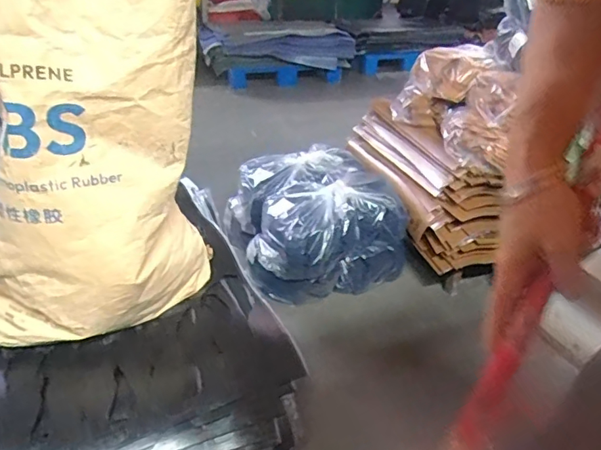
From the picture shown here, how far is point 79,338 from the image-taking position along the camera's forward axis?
0.801 metres

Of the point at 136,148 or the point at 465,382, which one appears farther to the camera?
the point at 465,382

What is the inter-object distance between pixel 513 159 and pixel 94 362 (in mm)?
714

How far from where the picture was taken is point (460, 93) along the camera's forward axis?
136.2cm

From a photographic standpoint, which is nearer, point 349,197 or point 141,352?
point 141,352

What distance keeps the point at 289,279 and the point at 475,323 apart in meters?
0.551

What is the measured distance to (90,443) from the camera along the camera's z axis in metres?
0.713

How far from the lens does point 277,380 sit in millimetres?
804

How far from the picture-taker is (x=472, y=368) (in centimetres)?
131.0

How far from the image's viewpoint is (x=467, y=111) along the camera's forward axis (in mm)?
1300

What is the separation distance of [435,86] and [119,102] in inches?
39.81

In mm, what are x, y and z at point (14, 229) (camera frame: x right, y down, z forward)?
(-386, 7, 678)

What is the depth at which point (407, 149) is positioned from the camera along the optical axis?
1.534 m

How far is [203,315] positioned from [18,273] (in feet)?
0.987

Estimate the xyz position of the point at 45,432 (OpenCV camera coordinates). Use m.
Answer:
(-0.362, 0.296, 0.714)

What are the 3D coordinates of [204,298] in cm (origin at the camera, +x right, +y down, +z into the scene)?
(-18.1, 13.9, 94.1)

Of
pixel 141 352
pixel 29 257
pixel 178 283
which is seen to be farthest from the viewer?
pixel 178 283

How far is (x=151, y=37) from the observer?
644 millimetres

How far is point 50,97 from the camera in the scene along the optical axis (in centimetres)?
61.4

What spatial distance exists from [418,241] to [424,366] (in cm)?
35.8

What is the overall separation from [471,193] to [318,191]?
16.70 inches

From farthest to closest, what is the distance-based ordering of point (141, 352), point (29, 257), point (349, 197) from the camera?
point (349, 197) > point (141, 352) > point (29, 257)

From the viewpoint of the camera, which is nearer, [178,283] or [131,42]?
[131,42]
